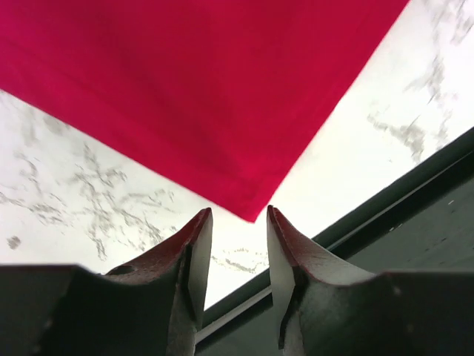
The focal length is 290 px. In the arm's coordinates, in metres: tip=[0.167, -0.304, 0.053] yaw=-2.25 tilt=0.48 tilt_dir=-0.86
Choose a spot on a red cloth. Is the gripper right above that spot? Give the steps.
Red cloth: at (212, 92)
Where the gripper would land: (232, 185)
Error right in the image ≈ -0.010 m
Error up in the image ≈ 0.057 m
Image right, in the arm's axes = (cos(yaw), sin(yaw)) = (cos(-2.25), sin(-2.25)) = (-0.628, -0.778)
Image up, in the arm's axes = (-sin(yaw), cos(yaw)) = (0.778, -0.628)
Move = error right · image right + error up · image up = -0.010 · (-0.628, -0.778) + 0.057 · (0.778, -0.628) = (0.051, -0.028) m
Goal = tip + move = (0.167, -0.304) + (0.051, -0.028) = (0.218, -0.332) m
Distance to move = √(0.051² + (-0.028)²) = 0.058 m
Lined up (within 0.02 m)? 0.058 ≥ 0.02, so no
